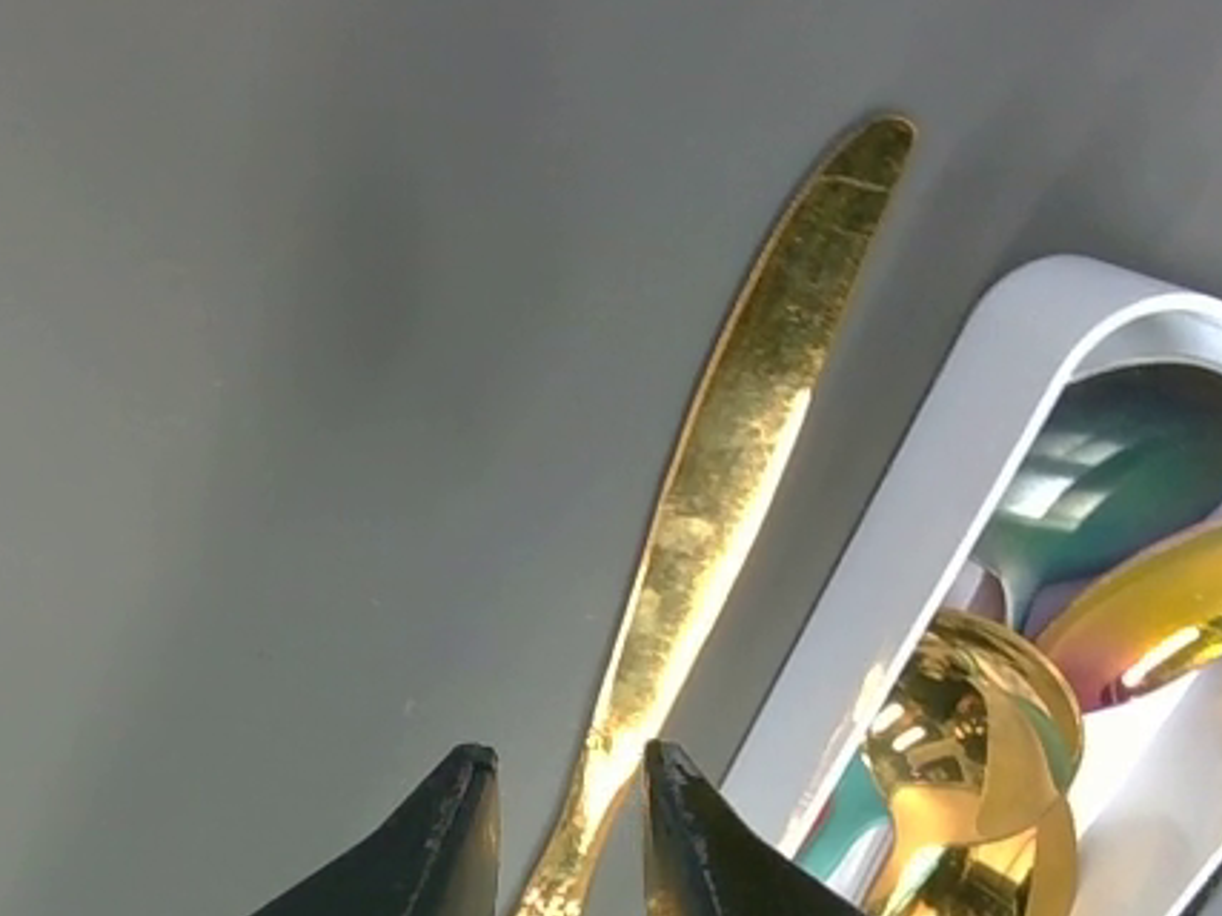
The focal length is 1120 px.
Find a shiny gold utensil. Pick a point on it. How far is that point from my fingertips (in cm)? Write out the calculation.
Where the fingertips would meet: at (565, 770), depth: about 14.9 cm
Shiny gold utensil: at (751, 402), depth: about 19.7 cm
Ahead = object depth - fingertip depth = 19.7 - 14.9 = 4.8 cm
Right of the fingertips: about 3.3 cm
Down from the fingertips: about -5.8 cm
Total distance = sqrt(ahead^2 + right^2 + down^2) = sqrt(4.8^2 + 3.3^2 + (-5.8)^2) = 8.2 cm
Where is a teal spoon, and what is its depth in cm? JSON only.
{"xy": [1146, 450], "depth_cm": 18.7}
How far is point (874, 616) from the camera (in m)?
0.19
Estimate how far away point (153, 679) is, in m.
0.22
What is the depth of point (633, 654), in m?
0.22
